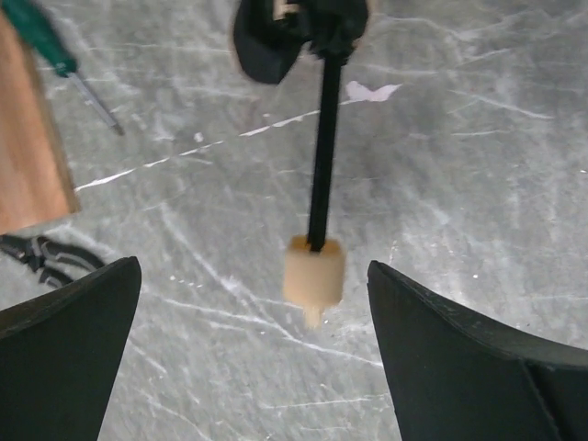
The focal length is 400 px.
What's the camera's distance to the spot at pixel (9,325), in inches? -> 3.1 in
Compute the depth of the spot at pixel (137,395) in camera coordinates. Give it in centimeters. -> 40.5 cm
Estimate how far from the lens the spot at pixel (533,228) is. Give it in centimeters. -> 23.4 cm
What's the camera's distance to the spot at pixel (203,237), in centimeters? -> 32.6 cm
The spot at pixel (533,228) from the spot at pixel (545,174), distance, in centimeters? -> 3.1 cm
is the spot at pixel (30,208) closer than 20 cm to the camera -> No
